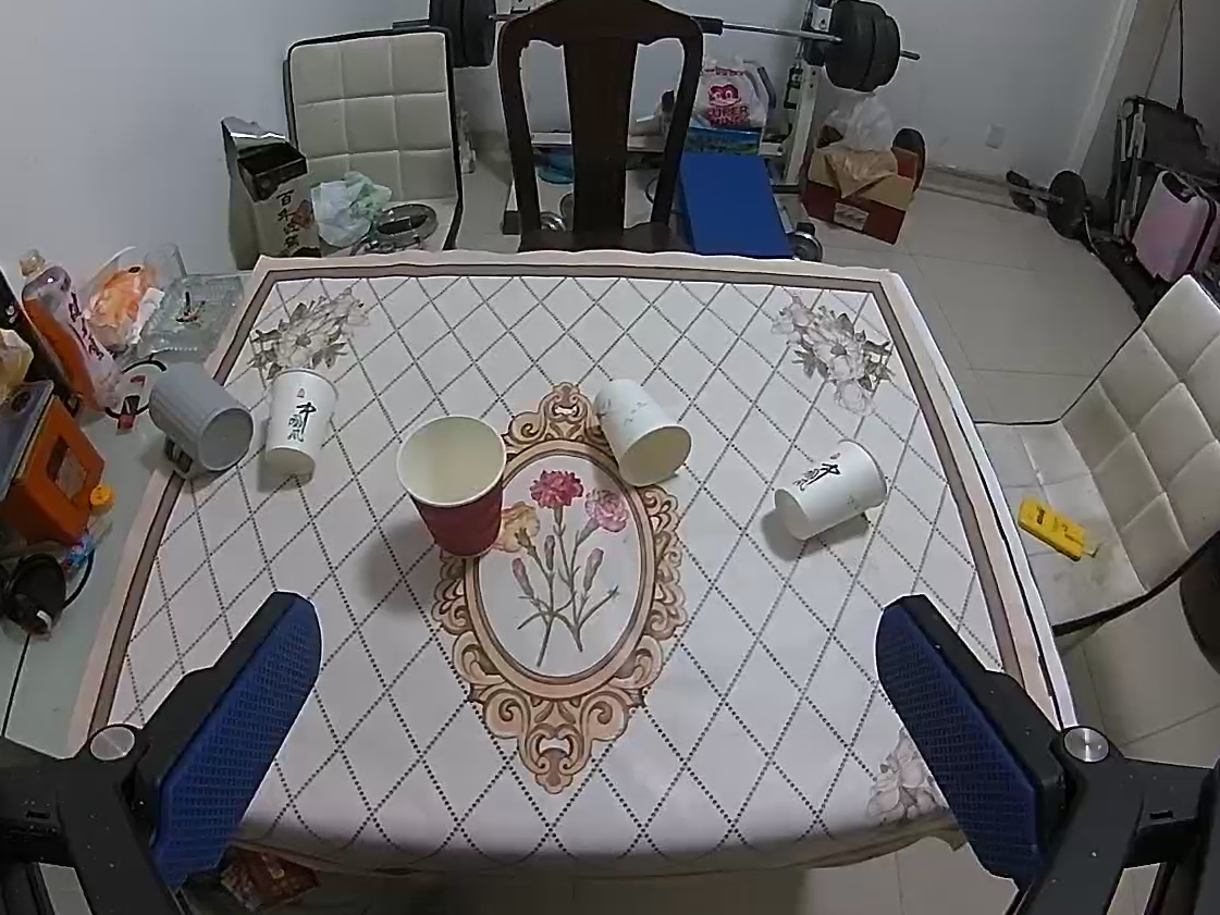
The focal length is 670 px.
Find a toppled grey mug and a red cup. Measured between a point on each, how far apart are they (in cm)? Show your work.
Toppled grey mug: at (206, 420), depth ≈ 58.6 cm
Red cup: at (458, 485), depth ≈ 52.6 cm
Gap in the image plane ≈ 28.2 cm
Depth gap = 58.6 - 52.6 = 6.0 cm
Total distance = sqrt(gap in the image plane^2 + depth gap^2) = sqrt(28.2^2 + 6.0^2) = 28.8 cm
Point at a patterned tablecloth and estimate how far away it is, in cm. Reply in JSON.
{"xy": [712, 714], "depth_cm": 49.6}
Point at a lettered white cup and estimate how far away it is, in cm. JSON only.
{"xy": [828, 491], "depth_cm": 57.7}
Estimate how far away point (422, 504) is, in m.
0.503
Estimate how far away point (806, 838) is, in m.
0.427
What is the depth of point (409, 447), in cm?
53.2
